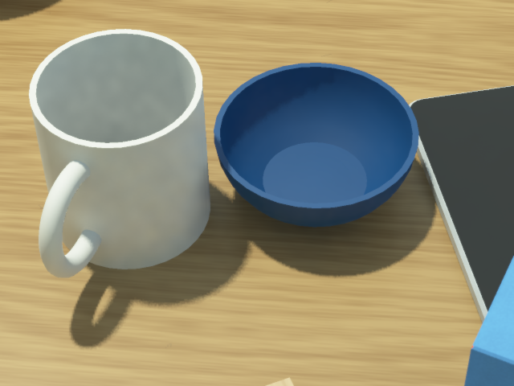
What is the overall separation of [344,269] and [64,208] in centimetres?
14.0

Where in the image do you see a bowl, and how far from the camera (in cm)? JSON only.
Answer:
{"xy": [316, 142], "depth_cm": 65.5}

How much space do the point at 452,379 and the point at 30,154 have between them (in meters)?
0.245

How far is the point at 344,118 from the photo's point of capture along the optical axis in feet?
2.140

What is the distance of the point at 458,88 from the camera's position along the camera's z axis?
2.250ft

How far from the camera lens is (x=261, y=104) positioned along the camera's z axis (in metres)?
0.646

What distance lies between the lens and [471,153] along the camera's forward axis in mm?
642

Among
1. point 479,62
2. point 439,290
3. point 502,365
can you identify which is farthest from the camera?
point 479,62

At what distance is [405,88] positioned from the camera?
68.6cm

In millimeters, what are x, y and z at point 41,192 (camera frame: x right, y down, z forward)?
(-108, 0, 640)

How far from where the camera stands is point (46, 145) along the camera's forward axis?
1.854ft

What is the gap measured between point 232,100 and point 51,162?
0.102 meters

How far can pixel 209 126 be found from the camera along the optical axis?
0.669m

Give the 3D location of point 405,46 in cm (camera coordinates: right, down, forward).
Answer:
(8.2, -8.1, 70.9)

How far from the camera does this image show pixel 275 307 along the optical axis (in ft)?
1.934

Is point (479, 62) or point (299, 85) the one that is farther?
point (479, 62)

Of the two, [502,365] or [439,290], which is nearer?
[502,365]
